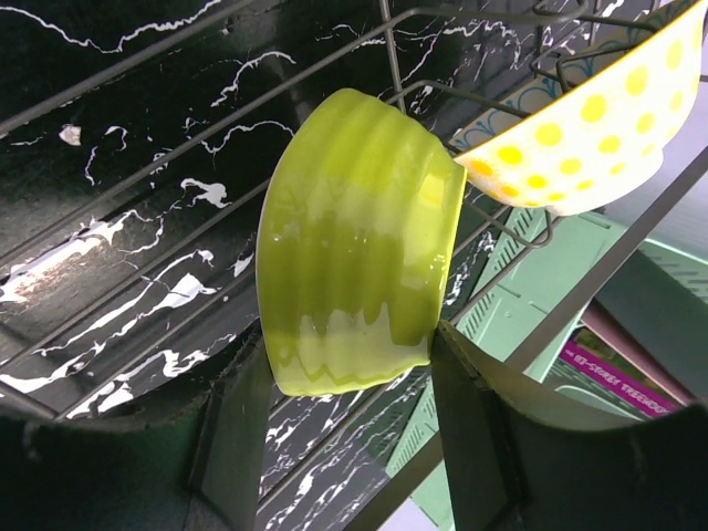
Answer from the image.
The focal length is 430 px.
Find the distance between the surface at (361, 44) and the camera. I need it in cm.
about 19.6 centimeters
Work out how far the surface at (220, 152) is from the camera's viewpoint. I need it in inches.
about 7.0 inches
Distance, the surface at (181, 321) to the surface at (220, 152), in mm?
about 83 millimeters
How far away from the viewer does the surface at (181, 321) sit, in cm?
about 20.5 centimeters
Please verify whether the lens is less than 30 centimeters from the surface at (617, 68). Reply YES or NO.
YES
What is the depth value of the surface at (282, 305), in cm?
about 11.5 centimeters
